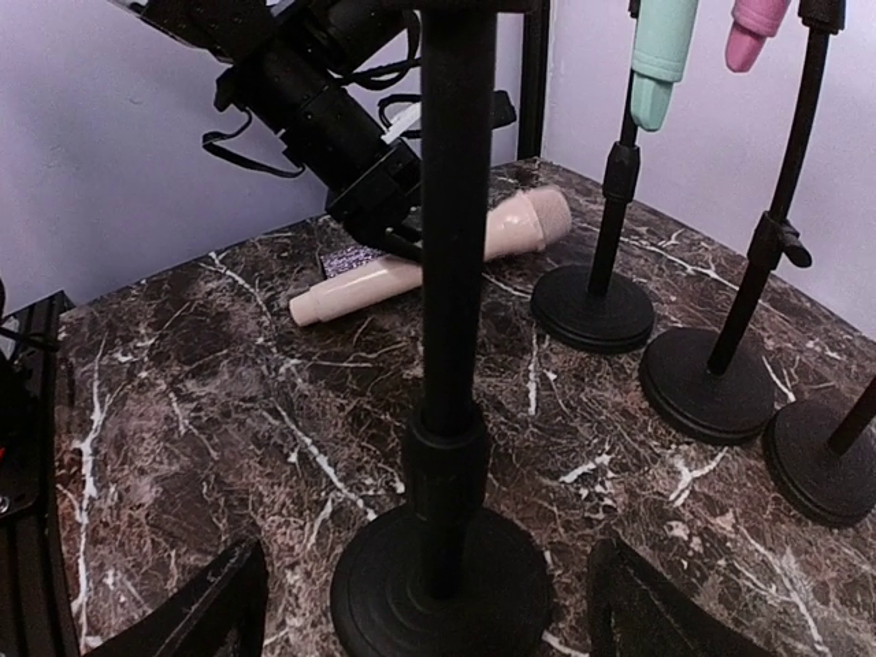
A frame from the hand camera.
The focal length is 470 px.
1. what's the side-to-side gap from the fingers to the short stand at (x=819, y=452)
Right by 27.1 cm
2. In this picture, how far from the camera is the short stand at (x=819, y=452)?
23.7 cm
